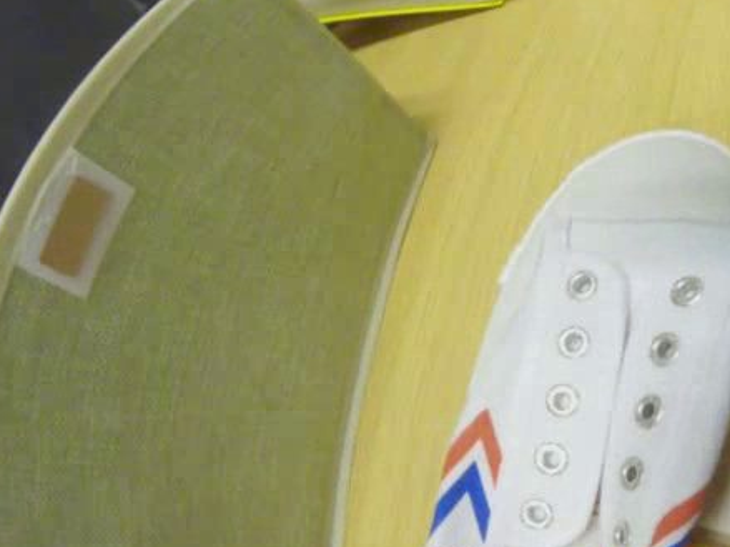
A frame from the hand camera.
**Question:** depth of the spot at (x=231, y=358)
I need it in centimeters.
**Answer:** 19.9 cm

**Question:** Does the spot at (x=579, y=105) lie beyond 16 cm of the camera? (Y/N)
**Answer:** Y

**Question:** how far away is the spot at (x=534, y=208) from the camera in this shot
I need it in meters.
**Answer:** 0.220 m

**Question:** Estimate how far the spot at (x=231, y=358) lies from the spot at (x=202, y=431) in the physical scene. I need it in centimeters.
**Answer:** 3.3 cm

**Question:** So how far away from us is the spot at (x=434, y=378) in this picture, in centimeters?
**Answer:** 21.1 cm

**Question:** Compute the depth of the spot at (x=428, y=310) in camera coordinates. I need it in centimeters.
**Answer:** 22.9 cm

